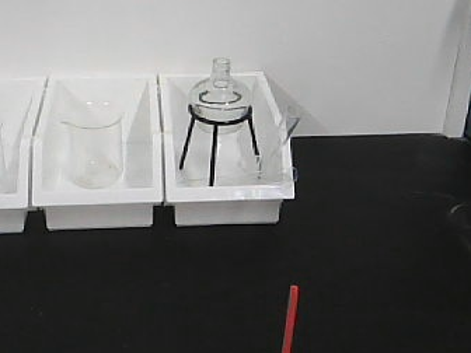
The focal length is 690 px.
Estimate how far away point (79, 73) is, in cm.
99.4
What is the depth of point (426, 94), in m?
1.049
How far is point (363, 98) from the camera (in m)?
1.035
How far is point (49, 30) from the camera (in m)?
0.966
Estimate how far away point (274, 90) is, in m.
1.018
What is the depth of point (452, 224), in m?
0.873
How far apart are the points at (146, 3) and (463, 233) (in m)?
0.510
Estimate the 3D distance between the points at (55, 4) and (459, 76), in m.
0.604
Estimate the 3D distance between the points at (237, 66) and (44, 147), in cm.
32.1
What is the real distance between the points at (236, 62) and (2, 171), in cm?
36.5
